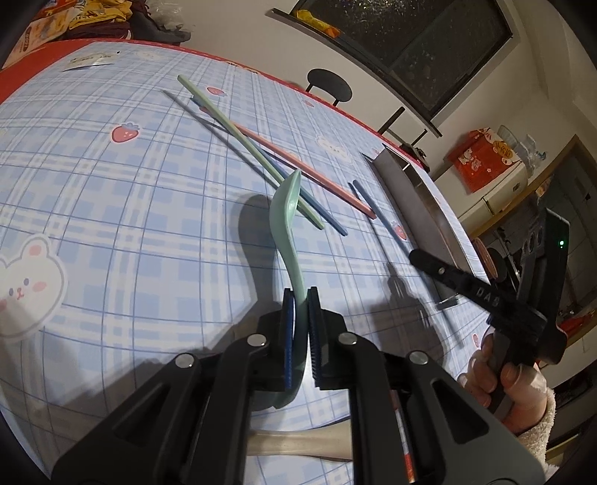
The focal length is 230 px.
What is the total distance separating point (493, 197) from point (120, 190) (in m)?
2.10

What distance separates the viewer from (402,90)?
124.9 centimetres

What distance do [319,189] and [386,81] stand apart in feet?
4.50

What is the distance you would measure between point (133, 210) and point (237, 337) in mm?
94

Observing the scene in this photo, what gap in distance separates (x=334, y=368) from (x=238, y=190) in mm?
140

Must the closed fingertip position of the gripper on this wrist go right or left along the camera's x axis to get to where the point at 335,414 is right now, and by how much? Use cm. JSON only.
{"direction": "right", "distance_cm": 2.2}

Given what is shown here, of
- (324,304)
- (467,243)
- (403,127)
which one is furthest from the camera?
(403,127)

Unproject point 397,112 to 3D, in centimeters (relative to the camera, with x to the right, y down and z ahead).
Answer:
(68.8, -88.0, 131.5)

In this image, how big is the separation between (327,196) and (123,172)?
0.19 meters

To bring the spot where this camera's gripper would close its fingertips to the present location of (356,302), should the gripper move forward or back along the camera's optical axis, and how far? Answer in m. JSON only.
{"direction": "forward", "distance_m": 0.037}

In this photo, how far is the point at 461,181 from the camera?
1.56 metres

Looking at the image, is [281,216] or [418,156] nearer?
[281,216]

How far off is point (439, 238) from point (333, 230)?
0.17 meters

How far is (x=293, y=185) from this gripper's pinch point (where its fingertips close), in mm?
68

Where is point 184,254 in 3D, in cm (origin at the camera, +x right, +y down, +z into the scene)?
(-6.3, 0.8, 11.6)

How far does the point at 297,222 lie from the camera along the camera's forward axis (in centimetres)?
18.2

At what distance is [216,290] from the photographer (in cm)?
11.6

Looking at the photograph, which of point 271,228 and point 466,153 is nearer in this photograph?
point 271,228

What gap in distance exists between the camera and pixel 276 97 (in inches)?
13.27

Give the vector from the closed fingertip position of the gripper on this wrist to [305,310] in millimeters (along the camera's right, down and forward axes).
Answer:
(3, -1, -23)

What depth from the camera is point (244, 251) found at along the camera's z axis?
0.14 m

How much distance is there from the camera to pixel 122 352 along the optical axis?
0.07 meters

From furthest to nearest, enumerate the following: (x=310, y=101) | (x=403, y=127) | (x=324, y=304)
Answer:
(x=403, y=127), (x=310, y=101), (x=324, y=304)

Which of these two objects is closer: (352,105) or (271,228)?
(271,228)

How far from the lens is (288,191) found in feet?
0.44

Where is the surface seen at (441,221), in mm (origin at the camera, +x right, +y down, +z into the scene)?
(245, -30, 340)

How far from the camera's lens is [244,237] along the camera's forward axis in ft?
0.48
